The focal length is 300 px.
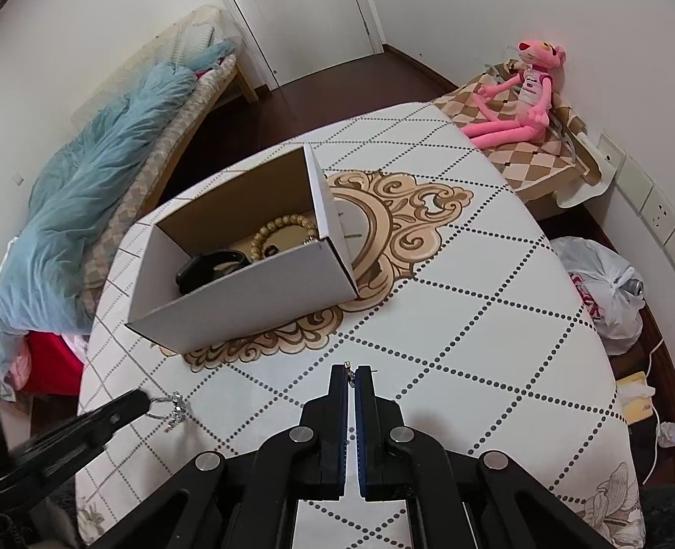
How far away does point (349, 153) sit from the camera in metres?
0.340

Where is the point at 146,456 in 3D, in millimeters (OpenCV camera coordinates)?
(-185, 167, 204)

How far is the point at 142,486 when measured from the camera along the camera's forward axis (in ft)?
0.613

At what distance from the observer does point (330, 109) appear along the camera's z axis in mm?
1464

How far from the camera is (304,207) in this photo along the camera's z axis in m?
0.294

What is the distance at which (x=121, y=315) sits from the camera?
33.1 cm

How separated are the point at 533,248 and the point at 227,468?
23.7 centimetres

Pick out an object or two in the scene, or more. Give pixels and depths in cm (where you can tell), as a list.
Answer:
- small metal earring [350, 371]
- plastic bag [602, 293]: 37.6 cm
- blue duvet [93, 200]
- open white cardboard box [265, 298]: 20.4 cm
- wooden bead bracelet [279, 231]
- pink plush toy [524, 97]: 52.5 cm

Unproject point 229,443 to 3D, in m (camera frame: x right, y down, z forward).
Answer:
(-0.083, 0.125, 0.191)

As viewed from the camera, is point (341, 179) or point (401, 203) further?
point (341, 179)

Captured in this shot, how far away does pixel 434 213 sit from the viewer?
24.8 centimetres

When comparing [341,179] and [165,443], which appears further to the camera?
[341,179]

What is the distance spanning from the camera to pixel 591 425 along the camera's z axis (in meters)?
0.118

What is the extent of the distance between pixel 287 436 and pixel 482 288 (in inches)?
6.81

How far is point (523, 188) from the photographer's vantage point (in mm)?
515

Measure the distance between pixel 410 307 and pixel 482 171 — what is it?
162 millimetres

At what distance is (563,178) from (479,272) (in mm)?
511

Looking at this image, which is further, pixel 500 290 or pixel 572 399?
pixel 500 290
